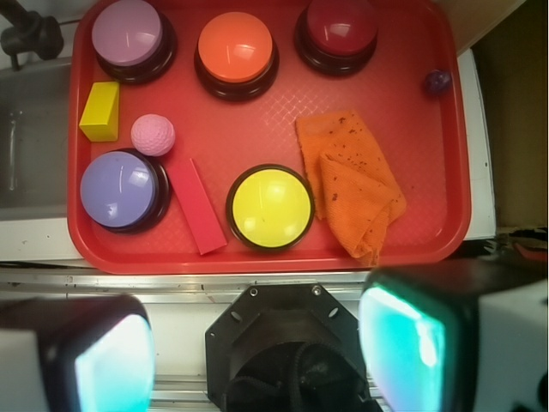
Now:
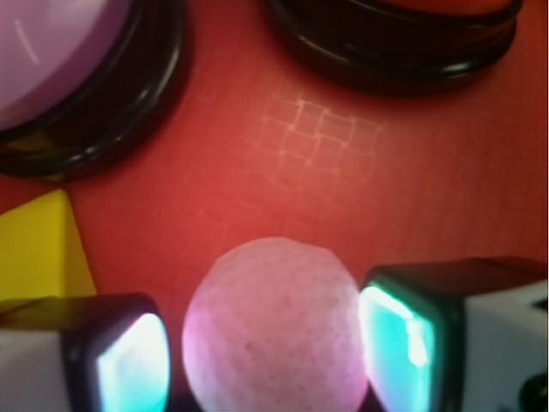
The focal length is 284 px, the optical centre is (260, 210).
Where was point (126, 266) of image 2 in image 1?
[131, 111]
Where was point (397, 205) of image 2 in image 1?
[206, 124]
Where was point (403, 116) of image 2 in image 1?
[219, 103]
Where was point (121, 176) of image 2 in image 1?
[140, 87]
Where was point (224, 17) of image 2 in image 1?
[188, 55]
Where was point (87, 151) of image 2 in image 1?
[134, 76]
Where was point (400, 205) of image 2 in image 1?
[206, 125]
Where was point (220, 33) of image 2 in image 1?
[185, 59]
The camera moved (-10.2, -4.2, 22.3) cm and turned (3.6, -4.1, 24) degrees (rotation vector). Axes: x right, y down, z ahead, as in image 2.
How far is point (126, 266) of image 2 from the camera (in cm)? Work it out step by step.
Match in image 1: (131, 111)
Lens distortion: small
Corrected for the turn = (131, 111) rotated by (-3.6, 4.1, -24) degrees = (132, 187)
Disparity in y = 187 - 266 = -79 px
Pixels from centre = 187 - 210 = -23 px
Depth = (focal length * move down - pixels from centre * move ahead) / disparity = (284 * (-4.2) - (-23) * 22.3) / (-79) = (-1192.8 - (-512.9)) / (-79) = -679.9 / (-79) = 8.6 cm
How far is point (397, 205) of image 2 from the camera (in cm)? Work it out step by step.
Match in image 1: (206, 124)
Lens distortion: small
Corrected for the turn = (206, 124) rotated by (-3.6, 4.1, -24) degrees = (201, 168)
Disparity in x = 201 - 397 = -196 px
Pixels from centre = 201 - 260 = -59 px
Depth = (focal length * move right - pixels from centre * move ahead) / disparity = (284 * (-10.2) - (-59) * 22.3) / (-196) = (-2896.8 - (-1315.7)) / (-196) = -1581.1 / (-196) = 8.1 cm
